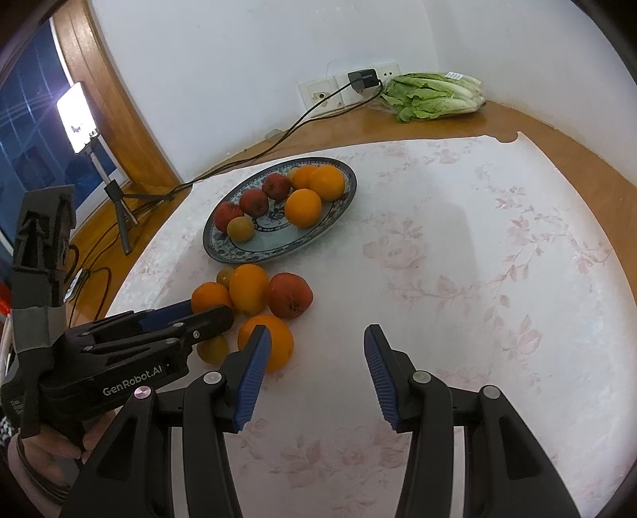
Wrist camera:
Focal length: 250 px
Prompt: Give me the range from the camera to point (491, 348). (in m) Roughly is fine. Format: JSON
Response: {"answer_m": 0.12}

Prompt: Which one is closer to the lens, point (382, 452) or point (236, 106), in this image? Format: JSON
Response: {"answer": "point (382, 452)"}

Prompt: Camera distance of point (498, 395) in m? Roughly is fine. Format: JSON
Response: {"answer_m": 0.06}

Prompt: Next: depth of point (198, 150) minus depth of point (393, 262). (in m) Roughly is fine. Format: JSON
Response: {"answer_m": 0.27}

